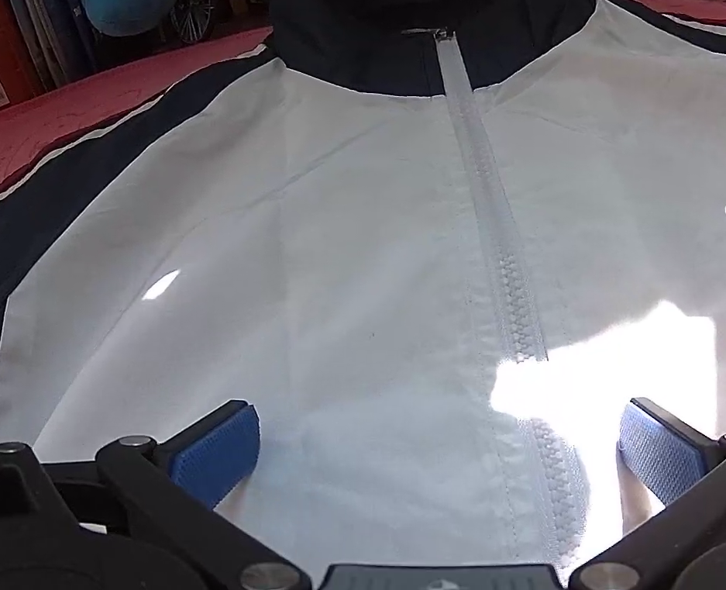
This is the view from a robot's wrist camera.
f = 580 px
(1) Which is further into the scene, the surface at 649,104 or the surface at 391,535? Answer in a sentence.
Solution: Given the surface at 649,104 and the surface at 391,535, the farther one from the lens is the surface at 649,104.
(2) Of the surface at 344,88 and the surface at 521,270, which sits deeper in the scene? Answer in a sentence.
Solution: Measured from the camera, the farther of the surface at 344,88 and the surface at 521,270 is the surface at 344,88.
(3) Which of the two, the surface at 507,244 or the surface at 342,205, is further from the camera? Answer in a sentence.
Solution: Depth comparison of the surface at 507,244 and the surface at 342,205: the farther is the surface at 342,205.
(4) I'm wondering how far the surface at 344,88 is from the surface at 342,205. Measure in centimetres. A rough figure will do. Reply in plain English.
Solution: Straight-line distance, the surface at 342,205 to the surface at 344,88: 8 cm.
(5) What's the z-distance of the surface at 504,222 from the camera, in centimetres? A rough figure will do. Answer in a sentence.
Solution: Along the camera's viewing axis, the surface at 504,222 is 19 cm out.
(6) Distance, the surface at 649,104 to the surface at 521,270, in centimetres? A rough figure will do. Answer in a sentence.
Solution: Measured point to point, the surface at 649,104 and the surface at 521,270 are 11 cm apart.
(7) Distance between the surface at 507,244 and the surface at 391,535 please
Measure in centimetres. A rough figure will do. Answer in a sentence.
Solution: From the surface at 507,244 to the surface at 391,535 it is 10 cm.
